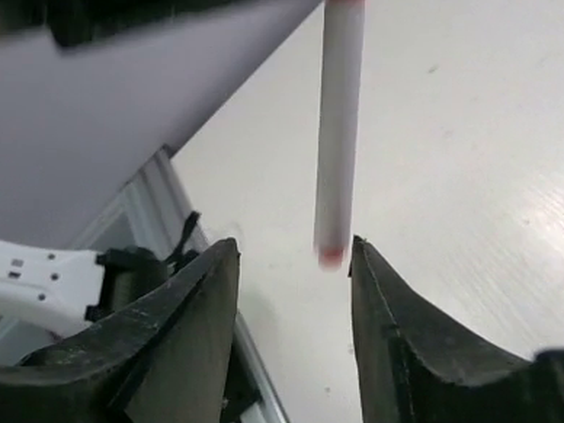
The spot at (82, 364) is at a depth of 73 mm.
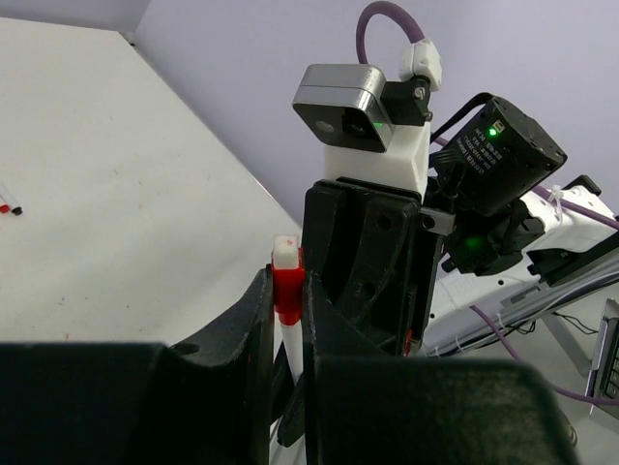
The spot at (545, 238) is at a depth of 372 mm.
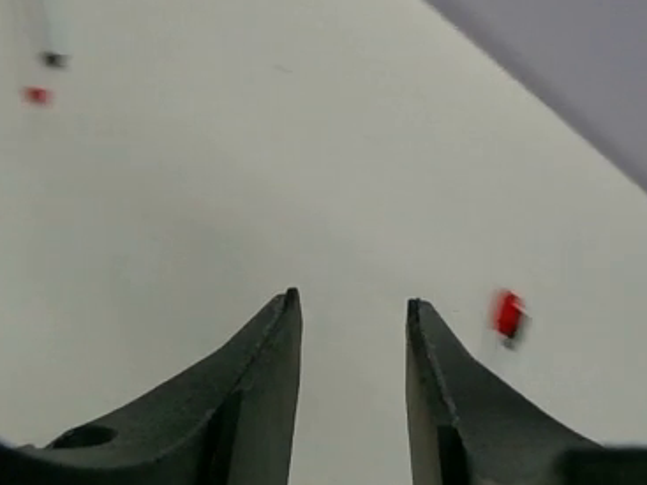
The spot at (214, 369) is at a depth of 102 mm.
